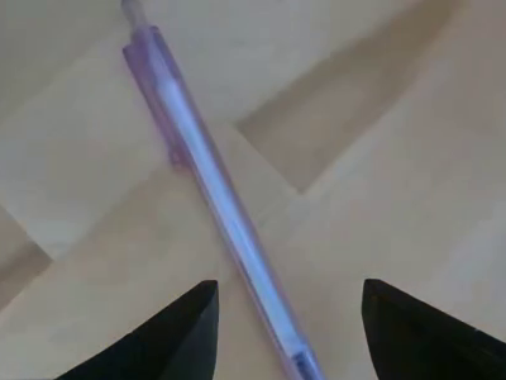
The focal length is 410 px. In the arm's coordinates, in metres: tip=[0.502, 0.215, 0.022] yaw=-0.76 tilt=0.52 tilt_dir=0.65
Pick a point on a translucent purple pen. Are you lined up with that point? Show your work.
Translucent purple pen: pixel (225, 232)
Spot straight below the gripper: (286, 295)
Offset right in the image ≈ -0.019 m
Offset up in the image ≈ 0.020 m
Image right, in the arm's axes = (cos(yaw), sin(yaw)) = (cos(-0.76), sin(-0.76)) = (0.725, -0.689)
Image up, in the arm's axes = (-sin(yaw), cos(yaw)) = (0.689, 0.725)
Move = offset right × image right + offset up × image up = -0.019 × (0.725, -0.689) + 0.020 × (0.689, 0.725) = (0.000, 0.028) m
New position = tip + move = (0.502, 0.215) + (0.000, 0.028) = (0.502, 0.243) m
Length of the move = √(0.000² + 0.028²) = 0.028 m
Lined up (within 0.02 m)? 0.028 ≥ 0.02, so no
